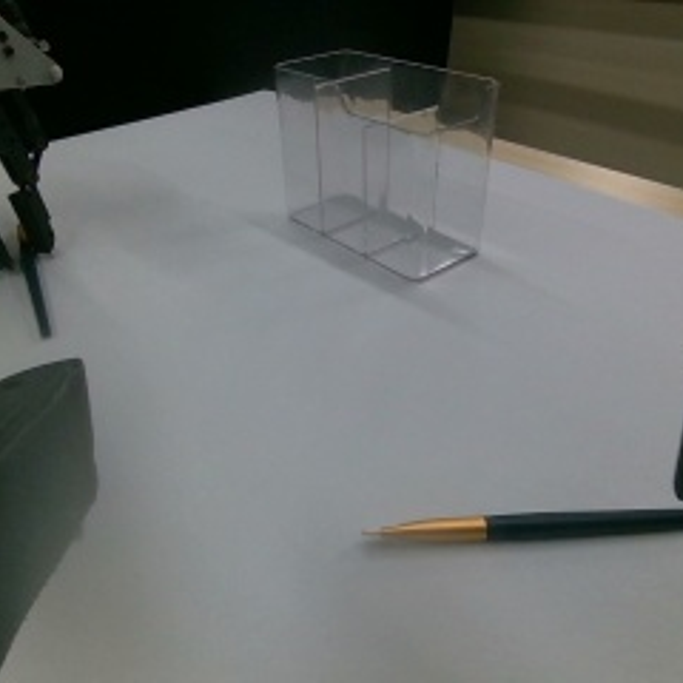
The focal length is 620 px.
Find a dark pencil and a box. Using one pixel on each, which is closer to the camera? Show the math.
Dark pencil: at (593, 522), depth ≈ 20.9 cm
Box: at (399, 160), depth ≈ 32.0 cm
Comparison: 20.9 < 32.0
Answer: dark pencil
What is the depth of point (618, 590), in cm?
19.1
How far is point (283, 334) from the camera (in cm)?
31.6
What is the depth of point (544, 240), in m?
0.39
